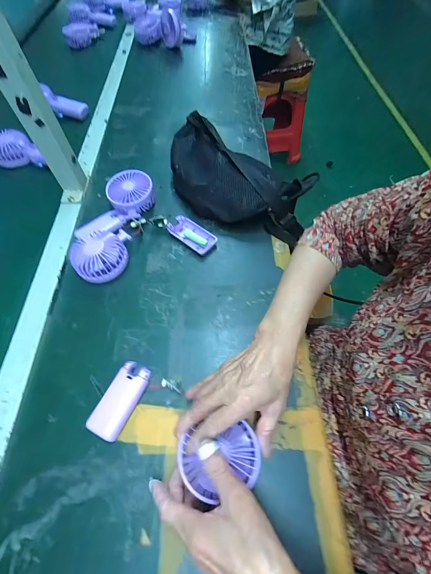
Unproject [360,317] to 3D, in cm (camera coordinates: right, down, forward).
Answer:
(17.6, 3.7, 31.5)

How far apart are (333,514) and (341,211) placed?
36.1 centimetres

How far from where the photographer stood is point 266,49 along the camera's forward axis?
4.143 ft

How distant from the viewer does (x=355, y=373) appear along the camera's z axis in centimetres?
28.2

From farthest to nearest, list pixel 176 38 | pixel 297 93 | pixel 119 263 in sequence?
pixel 297 93 > pixel 176 38 > pixel 119 263

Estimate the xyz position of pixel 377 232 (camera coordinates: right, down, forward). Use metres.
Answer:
(0.178, -0.060, 0.284)

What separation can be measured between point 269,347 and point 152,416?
7.19 inches

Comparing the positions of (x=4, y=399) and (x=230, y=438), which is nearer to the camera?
(x=230, y=438)

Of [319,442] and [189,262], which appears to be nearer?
[319,442]

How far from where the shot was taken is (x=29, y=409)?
344 millimetres

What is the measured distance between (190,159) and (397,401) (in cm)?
52.9

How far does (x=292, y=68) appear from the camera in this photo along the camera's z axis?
135.0 cm

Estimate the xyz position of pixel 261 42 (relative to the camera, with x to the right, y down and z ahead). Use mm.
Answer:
(214, -1154, 1220)

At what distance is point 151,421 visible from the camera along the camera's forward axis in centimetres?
33.8

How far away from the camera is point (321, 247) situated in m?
0.342

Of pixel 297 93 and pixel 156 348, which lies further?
pixel 297 93

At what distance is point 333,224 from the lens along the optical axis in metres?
0.348

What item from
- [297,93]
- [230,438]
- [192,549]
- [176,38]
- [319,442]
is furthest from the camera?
[297,93]

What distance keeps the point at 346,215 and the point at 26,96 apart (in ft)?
1.620

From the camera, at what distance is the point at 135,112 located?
699mm

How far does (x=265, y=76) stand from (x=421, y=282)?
1.612 meters

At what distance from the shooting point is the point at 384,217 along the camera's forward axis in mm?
273
